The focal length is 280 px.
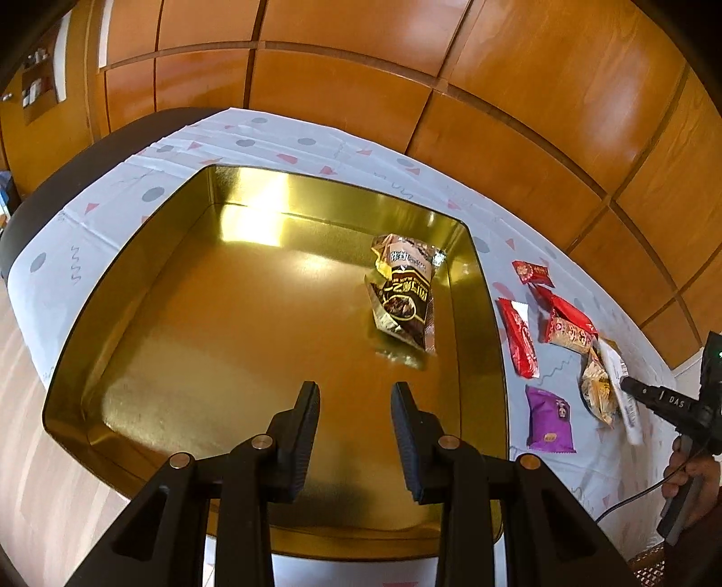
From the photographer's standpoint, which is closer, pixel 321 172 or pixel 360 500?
pixel 360 500

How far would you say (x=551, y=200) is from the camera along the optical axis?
39.5 cm

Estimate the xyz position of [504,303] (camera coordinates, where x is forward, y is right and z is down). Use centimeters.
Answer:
(25.2, 15.1, -1.2)

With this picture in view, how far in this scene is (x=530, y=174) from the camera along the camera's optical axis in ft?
1.251

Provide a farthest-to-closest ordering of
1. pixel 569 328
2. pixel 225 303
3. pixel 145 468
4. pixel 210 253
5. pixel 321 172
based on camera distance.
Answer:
pixel 321 172 → pixel 569 328 → pixel 210 253 → pixel 225 303 → pixel 145 468

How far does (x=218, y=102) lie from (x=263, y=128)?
24.6cm

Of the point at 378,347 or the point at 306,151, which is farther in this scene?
the point at 306,151

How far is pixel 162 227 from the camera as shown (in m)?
0.184

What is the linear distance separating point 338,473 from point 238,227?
0.229 metres

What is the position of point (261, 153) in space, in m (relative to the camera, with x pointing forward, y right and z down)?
(0.332, -0.134, -0.230)

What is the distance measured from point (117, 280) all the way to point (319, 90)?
0.488 meters

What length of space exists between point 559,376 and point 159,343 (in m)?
0.382

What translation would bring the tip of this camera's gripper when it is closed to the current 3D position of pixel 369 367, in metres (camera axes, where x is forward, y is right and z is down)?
(0.068, 0.011, 0.004)

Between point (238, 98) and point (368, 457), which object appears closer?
point (368, 457)

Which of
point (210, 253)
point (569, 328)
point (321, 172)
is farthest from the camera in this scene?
point (321, 172)

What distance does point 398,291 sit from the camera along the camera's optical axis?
8.08 inches

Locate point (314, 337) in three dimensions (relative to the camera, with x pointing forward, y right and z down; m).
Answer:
(0.201, -0.030, 0.017)

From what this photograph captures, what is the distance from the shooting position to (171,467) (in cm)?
5.9

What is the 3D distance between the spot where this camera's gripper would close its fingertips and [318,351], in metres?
0.071

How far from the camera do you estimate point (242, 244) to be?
0.233m

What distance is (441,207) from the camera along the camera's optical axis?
351 mm

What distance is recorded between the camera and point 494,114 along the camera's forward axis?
333mm

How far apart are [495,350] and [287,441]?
0.491 feet

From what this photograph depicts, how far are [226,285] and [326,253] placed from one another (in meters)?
0.094

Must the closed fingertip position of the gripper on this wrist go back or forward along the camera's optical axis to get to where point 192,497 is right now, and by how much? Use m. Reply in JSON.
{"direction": "back", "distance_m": 0.077}

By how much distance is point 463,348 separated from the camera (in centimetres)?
21.3

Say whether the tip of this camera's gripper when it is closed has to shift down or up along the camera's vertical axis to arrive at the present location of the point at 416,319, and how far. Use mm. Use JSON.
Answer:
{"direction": "up", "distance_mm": 32}
